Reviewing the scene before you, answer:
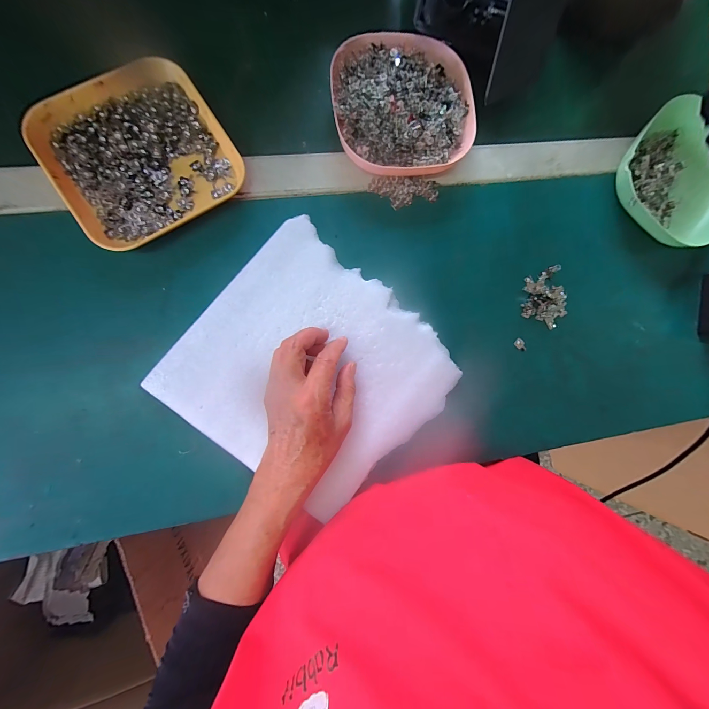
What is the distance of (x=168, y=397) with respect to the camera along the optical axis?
0.28 metres

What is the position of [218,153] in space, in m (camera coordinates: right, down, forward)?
(-0.128, -0.189, 0.284)

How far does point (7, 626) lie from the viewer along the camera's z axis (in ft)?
2.09

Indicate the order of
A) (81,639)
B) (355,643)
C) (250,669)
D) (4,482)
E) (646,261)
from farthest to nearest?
(81,639) → (646,261) → (4,482) → (250,669) → (355,643)

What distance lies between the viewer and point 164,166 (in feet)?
0.91

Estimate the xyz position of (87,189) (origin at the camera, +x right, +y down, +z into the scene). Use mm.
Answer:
(-236, -146, 268)

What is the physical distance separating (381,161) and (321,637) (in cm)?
39.1

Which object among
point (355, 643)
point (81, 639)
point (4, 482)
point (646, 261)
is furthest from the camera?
point (81, 639)

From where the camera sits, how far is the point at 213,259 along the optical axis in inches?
11.51

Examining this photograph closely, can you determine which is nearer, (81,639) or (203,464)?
(203,464)

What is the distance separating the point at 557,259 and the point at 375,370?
0.794 feet

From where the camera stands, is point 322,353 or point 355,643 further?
point 322,353

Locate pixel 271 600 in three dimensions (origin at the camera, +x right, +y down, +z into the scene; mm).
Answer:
(-69, 204, 251)

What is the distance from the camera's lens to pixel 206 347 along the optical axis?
278 millimetres

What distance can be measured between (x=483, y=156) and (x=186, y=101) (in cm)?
29.5

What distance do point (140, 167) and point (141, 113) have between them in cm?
5.1

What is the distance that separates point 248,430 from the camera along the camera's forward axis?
28.8cm

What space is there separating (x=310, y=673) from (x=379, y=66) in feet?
1.58

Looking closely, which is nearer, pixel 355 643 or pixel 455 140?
pixel 355 643

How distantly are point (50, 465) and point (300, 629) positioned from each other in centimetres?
26.0

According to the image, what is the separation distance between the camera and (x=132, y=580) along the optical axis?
1.261ft

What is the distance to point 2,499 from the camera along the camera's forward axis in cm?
26.5

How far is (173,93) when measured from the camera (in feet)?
0.92
